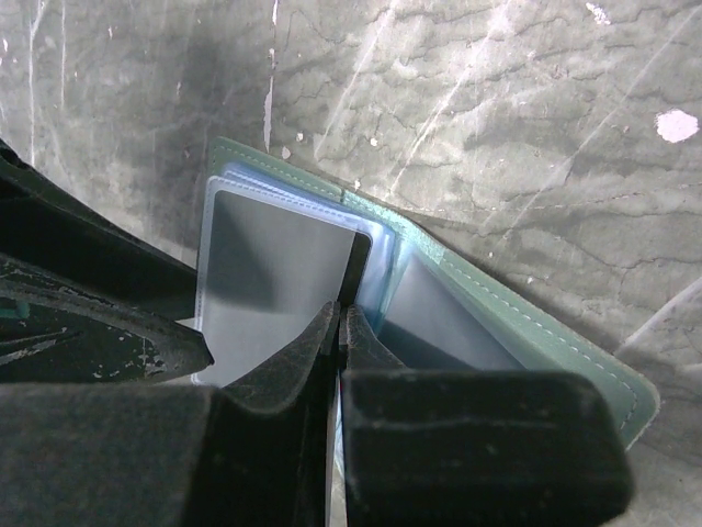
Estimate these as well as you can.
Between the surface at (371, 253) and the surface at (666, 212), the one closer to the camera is the surface at (666, 212).
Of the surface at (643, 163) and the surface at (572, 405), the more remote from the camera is the surface at (643, 163).
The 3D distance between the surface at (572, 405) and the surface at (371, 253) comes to 105 mm.
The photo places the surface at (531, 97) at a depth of 106 mm.
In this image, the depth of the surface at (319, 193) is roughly 148 mm.
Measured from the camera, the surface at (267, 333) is 162 mm away.
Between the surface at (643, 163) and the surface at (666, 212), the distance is 13 mm.
